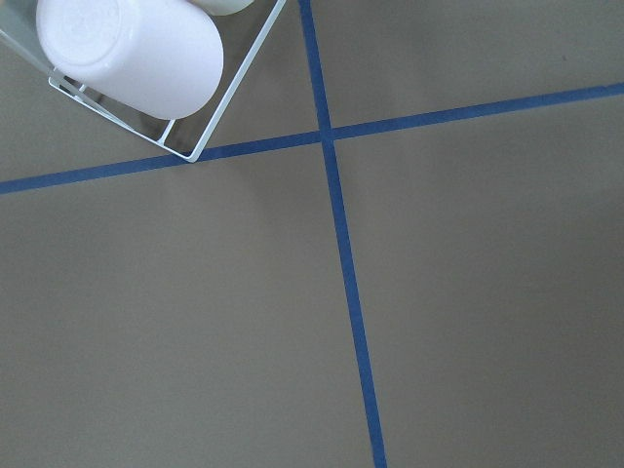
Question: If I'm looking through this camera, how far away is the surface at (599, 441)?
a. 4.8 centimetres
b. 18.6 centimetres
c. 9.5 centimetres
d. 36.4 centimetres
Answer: d. 36.4 centimetres

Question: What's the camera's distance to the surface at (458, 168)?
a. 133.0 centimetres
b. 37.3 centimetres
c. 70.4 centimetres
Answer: b. 37.3 centimetres

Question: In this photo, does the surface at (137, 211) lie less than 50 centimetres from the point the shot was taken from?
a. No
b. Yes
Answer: b. Yes

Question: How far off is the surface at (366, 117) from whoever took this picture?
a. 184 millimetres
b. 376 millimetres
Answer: b. 376 millimetres

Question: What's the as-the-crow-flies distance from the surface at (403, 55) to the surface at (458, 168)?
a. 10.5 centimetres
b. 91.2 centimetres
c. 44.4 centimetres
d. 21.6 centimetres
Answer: a. 10.5 centimetres

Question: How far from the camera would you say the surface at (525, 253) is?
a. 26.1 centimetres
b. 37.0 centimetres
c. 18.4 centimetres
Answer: b. 37.0 centimetres

